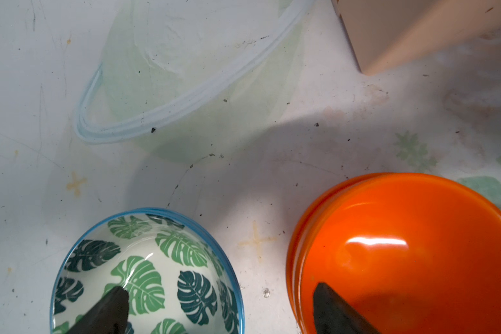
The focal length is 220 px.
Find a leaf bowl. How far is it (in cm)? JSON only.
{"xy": [147, 251], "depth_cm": 17.3}
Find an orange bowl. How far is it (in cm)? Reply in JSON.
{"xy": [414, 248], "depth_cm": 13.9}
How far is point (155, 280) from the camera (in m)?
0.173
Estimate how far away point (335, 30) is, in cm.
18.5
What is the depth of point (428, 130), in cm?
17.0
